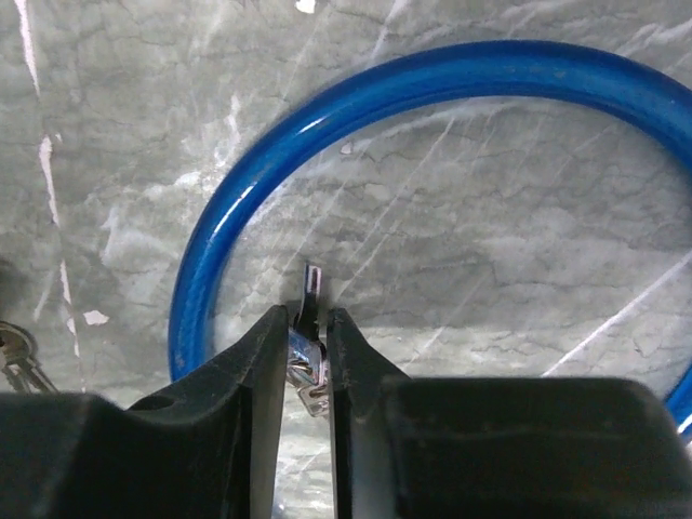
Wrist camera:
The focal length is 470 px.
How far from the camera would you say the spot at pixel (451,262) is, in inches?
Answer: 5.5 in
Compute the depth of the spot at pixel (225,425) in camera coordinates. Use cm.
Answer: 6.0 cm
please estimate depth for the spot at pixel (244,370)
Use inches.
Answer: 3.6 in
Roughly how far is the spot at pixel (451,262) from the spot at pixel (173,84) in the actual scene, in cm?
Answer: 9.1 cm
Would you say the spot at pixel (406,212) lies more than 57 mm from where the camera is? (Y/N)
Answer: Y
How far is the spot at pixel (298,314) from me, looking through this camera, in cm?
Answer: 15.2 cm
